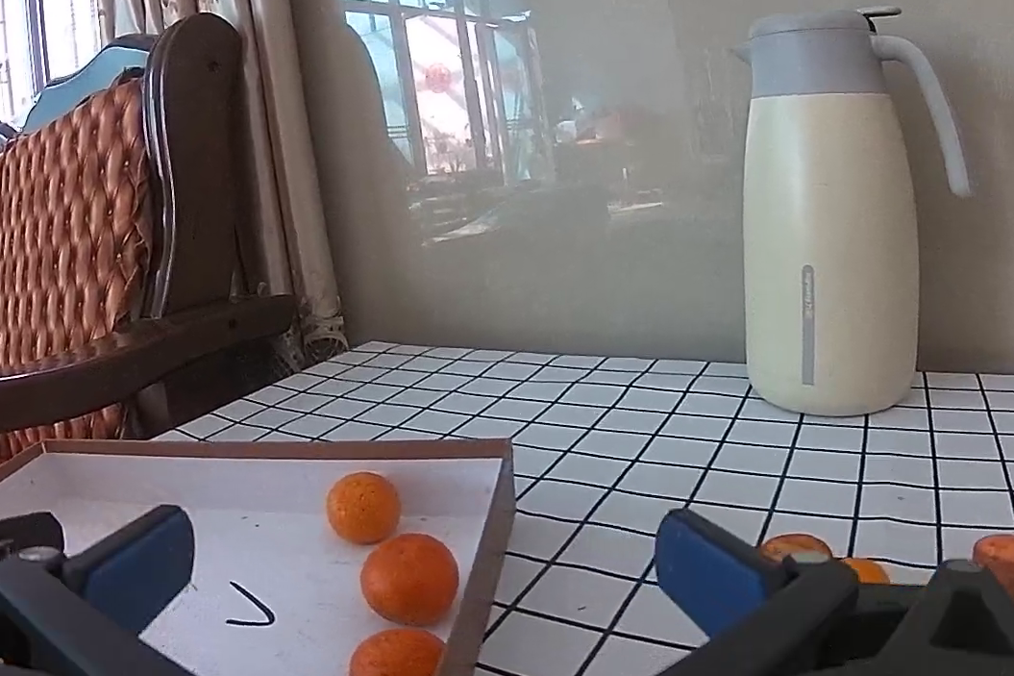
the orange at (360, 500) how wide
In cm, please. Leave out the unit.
3.8

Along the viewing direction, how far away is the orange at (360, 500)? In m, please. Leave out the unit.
0.360

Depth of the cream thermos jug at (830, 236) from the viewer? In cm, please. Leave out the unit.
40.2

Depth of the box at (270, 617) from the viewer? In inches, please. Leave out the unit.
12.3

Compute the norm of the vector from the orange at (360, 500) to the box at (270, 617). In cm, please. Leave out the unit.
7.8

